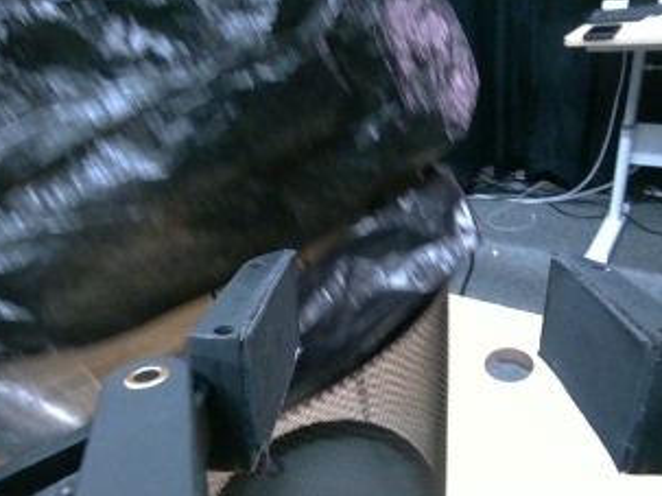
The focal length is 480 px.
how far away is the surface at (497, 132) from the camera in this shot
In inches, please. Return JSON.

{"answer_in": 80.1}

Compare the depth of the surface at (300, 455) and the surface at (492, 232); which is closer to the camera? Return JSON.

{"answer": "surface at (300, 455)"}

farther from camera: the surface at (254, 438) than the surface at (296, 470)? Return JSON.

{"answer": false}

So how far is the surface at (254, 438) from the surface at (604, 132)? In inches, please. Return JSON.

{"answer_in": 79.0}

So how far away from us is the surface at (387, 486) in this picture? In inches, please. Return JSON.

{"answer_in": 15.0}

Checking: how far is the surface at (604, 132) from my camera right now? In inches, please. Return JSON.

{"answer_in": 67.5}

